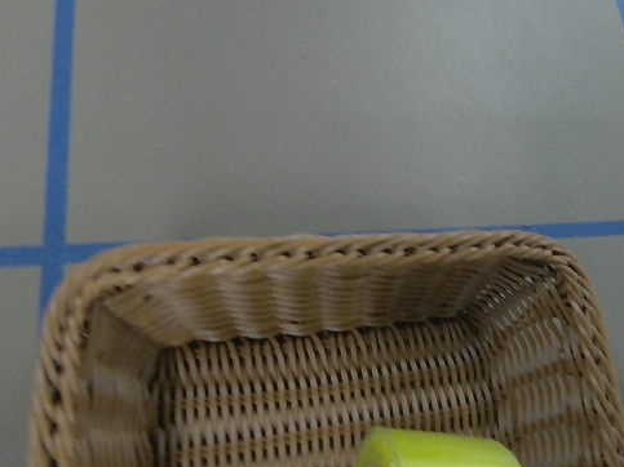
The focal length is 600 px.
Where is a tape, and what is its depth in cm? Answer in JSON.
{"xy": [398, 461], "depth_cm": 22.3}
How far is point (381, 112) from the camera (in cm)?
38.4
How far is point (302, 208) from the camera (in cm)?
34.6
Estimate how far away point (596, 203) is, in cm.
40.9
